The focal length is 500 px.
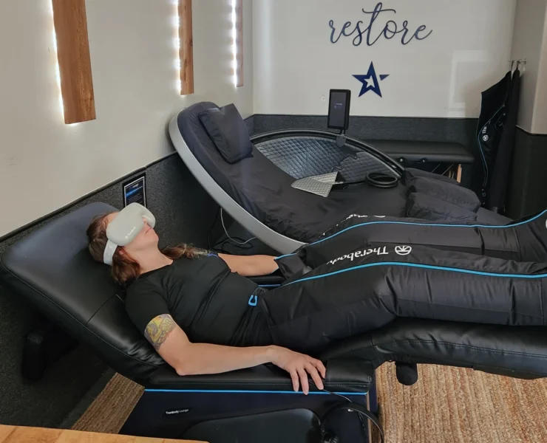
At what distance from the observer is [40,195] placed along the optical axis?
1.46 m

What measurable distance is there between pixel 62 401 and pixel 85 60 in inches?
43.2

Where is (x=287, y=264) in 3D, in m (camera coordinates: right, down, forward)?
(0.05, 0.14, 1.66)

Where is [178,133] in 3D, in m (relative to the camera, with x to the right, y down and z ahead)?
(-0.44, -0.41, 2.33)

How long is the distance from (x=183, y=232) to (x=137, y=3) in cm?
116

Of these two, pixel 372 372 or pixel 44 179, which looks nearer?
pixel 372 372

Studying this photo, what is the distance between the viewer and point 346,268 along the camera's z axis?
1201 millimetres

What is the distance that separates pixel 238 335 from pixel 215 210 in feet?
6.13

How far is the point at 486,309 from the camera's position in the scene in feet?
3.47

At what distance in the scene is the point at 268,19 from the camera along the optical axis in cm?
402

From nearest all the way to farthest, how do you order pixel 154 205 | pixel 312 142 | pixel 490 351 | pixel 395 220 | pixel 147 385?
pixel 490 351, pixel 147 385, pixel 395 220, pixel 154 205, pixel 312 142

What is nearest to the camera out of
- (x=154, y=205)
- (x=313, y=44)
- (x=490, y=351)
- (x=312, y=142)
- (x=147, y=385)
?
(x=490, y=351)

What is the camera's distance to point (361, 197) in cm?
271

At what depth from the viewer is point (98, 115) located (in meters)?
1.76

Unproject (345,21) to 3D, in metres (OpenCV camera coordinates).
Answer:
(0.57, -1.57, 3.94)

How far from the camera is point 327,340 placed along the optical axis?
3.93ft

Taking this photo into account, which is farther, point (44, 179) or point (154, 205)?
point (154, 205)

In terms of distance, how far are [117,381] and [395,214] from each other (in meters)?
1.43

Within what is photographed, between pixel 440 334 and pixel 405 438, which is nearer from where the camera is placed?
pixel 440 334

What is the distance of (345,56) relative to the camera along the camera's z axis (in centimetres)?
400

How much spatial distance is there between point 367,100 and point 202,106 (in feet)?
6.23

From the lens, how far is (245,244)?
3273 millimetres

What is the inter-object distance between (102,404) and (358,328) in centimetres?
108
